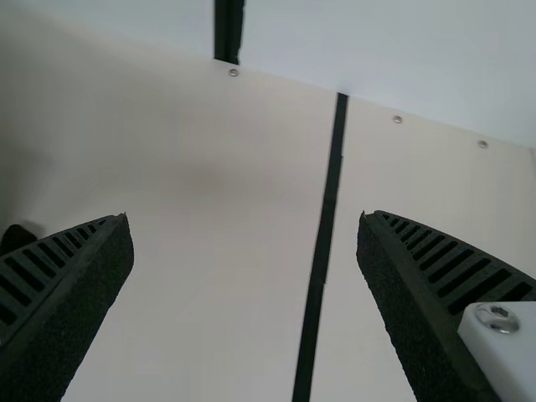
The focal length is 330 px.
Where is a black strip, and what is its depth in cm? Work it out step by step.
Position in the image: (224, 41)
Endpoints: (214, 32), (241, 32)
Span in the image = 241 − 214 = 27 px
True span ≈ 3.9 cm
Distance = focal length × true span ÷ span in the image = 330 × 3.9 ÷ 27 = 47.7 cm
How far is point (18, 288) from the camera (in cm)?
7.4
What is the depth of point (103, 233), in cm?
9.9
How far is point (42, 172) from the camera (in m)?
0.373
